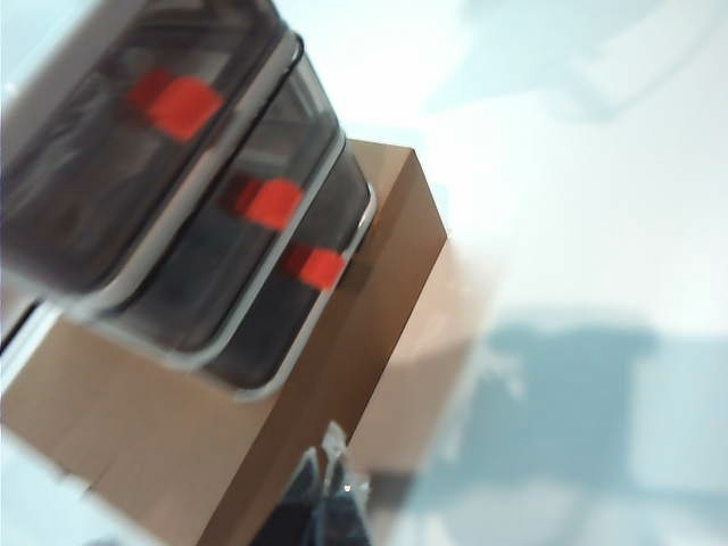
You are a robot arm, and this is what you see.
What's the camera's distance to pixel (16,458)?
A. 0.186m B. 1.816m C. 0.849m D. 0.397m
D
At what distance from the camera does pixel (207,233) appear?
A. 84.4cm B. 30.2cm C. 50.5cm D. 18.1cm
D
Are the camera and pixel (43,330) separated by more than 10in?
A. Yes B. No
A
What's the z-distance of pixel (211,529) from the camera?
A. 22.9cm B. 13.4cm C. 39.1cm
A
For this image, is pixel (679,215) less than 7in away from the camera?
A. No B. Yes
A
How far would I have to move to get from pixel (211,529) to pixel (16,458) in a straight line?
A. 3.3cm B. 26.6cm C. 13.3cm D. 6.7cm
B
